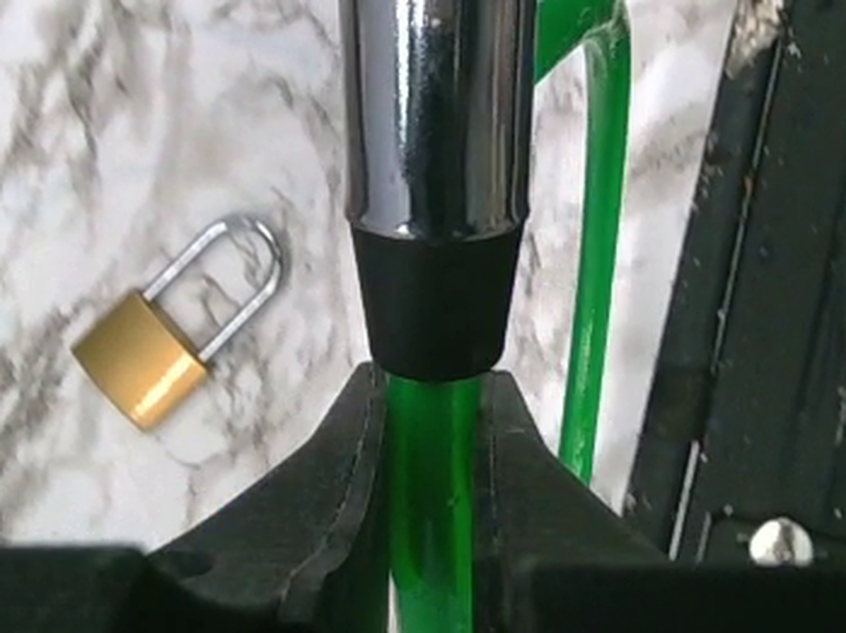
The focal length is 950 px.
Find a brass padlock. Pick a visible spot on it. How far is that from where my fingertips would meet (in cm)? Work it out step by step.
Where the fingertips would meet: at (441, 392), depth ≈ 14.9 cm
Brass padlock: at (134, 351), depth ≈ 45.7 cm
Forward = object depth − fingertip depth = 45.7 − 14.9 = 30.8 cm
Right of the fingertips ≈ -16.2 cm
Down from the fingertips ≈ 1.9 cm
Total distance = √(forward² + right² + down²) = √(30.8² + (-16.2)² + 1.9²) = 34.9 cm
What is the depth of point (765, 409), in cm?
45.1
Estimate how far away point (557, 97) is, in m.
0.454
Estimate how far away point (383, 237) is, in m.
0.107
